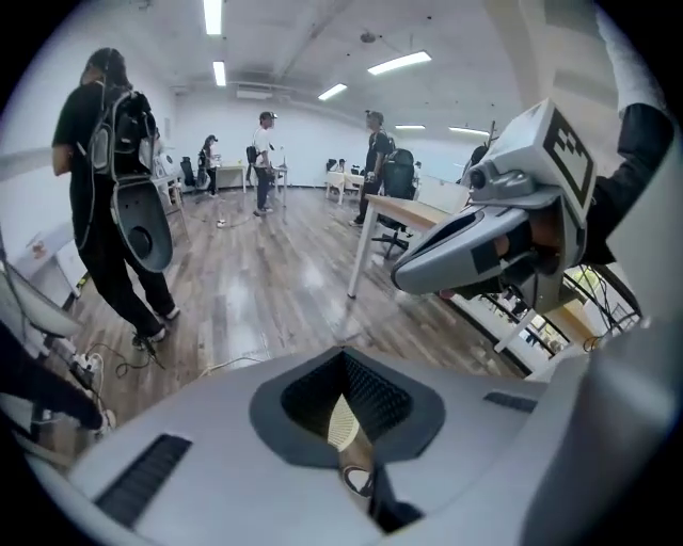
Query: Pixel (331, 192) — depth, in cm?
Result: approx. 515.1 centimeters
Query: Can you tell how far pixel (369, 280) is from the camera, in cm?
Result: approx. 147.3 centimeters
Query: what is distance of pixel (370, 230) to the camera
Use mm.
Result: approx. 953 millimeters
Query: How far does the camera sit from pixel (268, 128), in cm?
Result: approx. 181.4 centimeters
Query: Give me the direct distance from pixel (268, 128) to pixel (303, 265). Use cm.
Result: approx. 224.5 centimeters
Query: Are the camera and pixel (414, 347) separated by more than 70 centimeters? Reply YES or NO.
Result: YES
